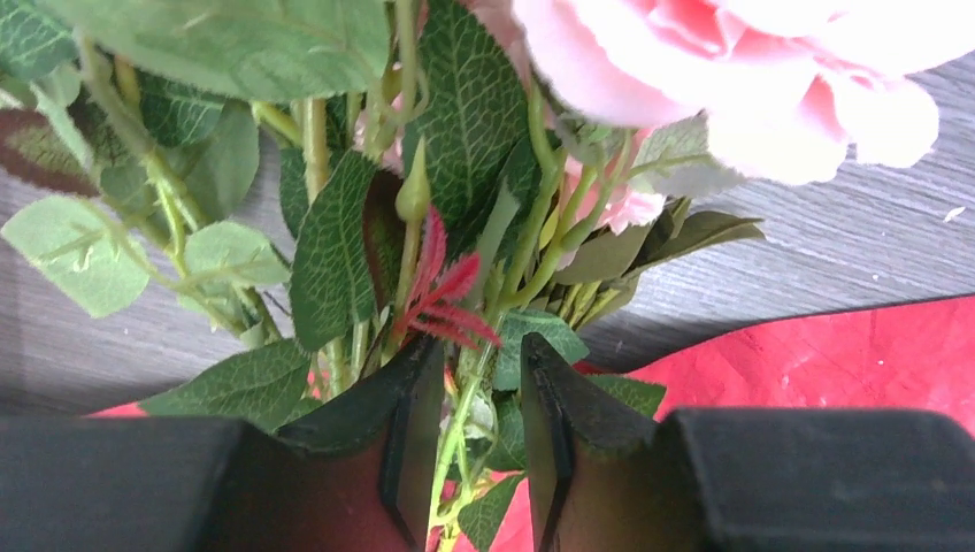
What forward advance puts the fingertips level with the wrapping paper at <878, 357>?
Answer: 0.3 in
How big is the sideways gap from the hand to the wrapping paper at <878, 357>, and which way?
[A] left 5.5 in
[B] right 5.5 in
Answer: [B]
